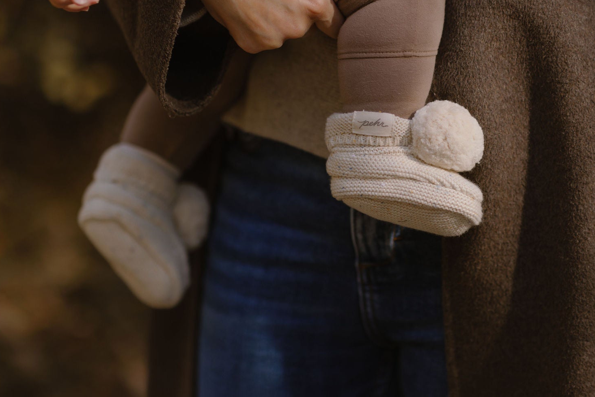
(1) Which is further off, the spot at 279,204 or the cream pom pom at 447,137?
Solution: spot at 279,204
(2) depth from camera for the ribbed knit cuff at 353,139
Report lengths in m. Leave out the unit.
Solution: 0.475
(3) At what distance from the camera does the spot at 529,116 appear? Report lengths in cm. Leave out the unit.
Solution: 50.1
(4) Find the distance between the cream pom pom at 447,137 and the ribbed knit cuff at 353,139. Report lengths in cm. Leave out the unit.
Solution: 6.3
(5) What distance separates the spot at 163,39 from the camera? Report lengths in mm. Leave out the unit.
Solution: 476
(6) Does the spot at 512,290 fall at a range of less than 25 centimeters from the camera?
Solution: No.
